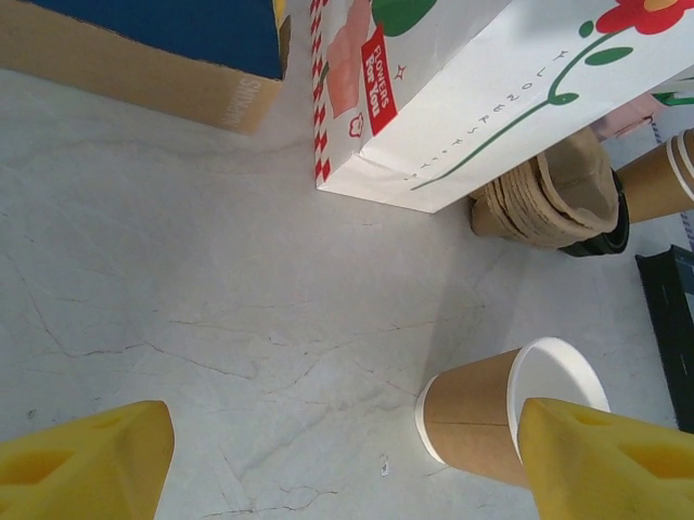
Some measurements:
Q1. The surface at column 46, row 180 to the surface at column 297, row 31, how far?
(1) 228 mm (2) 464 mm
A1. (1) 228 mm

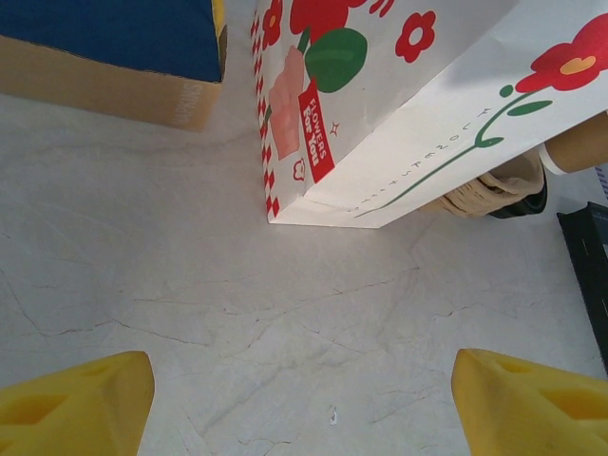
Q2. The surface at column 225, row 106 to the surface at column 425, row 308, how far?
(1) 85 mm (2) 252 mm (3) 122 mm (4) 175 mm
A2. (2) 252 mm

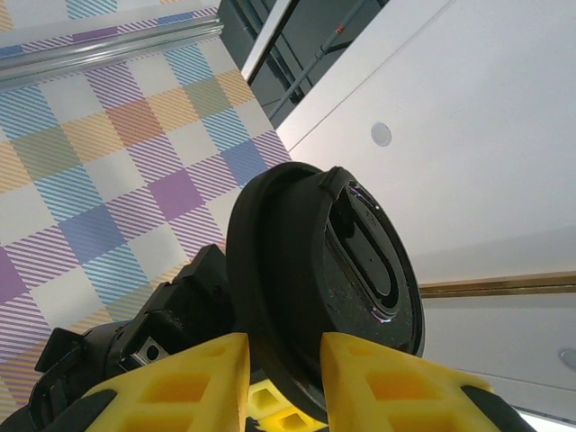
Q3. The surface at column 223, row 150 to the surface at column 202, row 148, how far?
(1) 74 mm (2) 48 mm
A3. (2) 48 mm

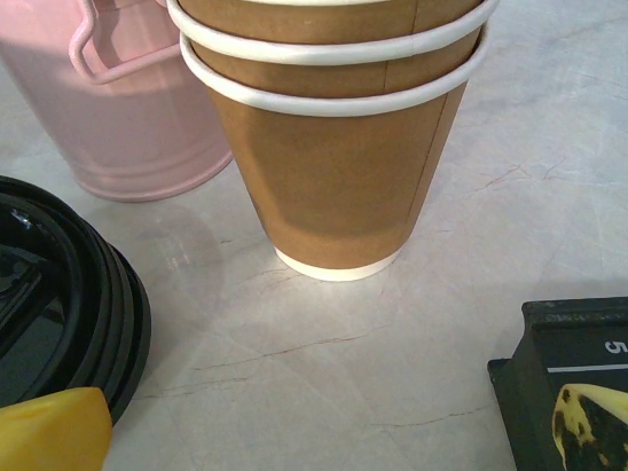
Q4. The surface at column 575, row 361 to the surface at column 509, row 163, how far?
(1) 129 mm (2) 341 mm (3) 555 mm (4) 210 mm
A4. (1) 129 mm

